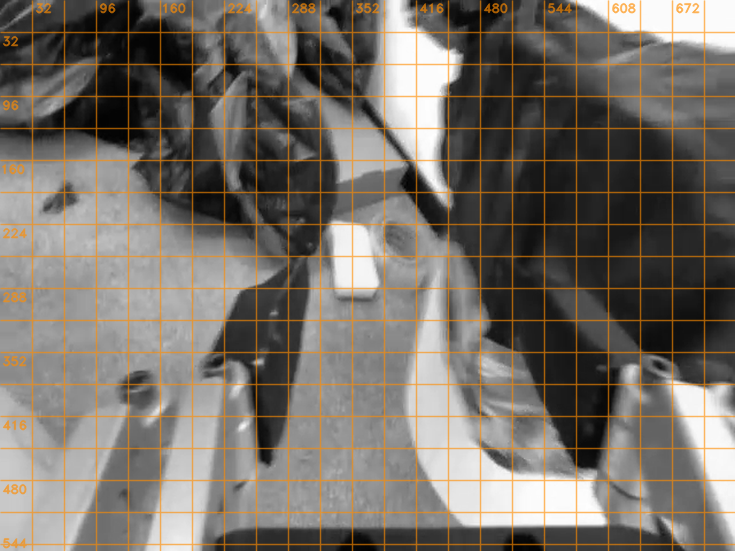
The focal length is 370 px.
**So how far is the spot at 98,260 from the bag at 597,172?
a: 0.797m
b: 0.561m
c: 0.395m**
b

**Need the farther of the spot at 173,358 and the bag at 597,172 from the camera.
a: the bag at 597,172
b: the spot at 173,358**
b

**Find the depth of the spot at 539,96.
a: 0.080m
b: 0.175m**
b

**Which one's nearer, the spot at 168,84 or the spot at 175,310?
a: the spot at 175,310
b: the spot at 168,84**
a

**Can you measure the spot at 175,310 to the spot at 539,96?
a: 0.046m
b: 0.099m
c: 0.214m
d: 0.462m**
d

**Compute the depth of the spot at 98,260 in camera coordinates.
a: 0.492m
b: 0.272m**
a

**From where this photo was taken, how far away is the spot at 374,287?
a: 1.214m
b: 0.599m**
b

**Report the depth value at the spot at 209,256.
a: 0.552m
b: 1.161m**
a

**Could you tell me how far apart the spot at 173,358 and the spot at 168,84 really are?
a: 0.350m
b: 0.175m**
a

